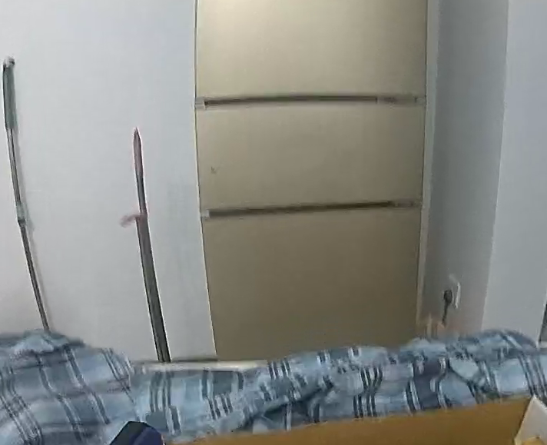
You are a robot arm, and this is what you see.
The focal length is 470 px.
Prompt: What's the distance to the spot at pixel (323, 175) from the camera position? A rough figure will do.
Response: Approx. 106 centimeters.

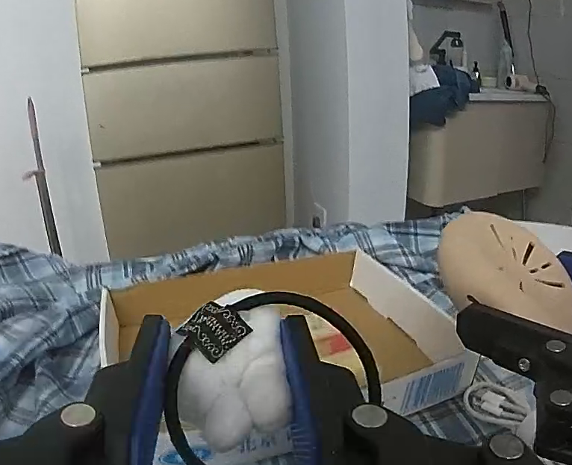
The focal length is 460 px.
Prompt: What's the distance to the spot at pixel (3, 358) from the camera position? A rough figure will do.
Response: Approx. 30 centimeters.

